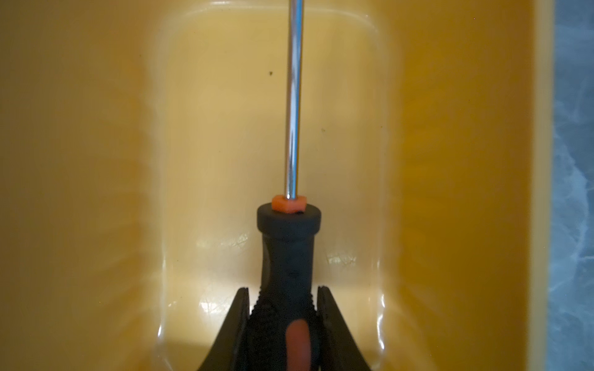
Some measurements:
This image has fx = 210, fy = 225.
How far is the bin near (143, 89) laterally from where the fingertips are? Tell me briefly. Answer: Close to 7.7 centimetres left.
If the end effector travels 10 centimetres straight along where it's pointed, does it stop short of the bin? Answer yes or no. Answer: no
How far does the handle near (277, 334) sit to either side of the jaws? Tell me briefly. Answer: Maybe 0.4 centimetres left.
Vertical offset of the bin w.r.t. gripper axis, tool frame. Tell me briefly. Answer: Should be 7.8 centimetres up.
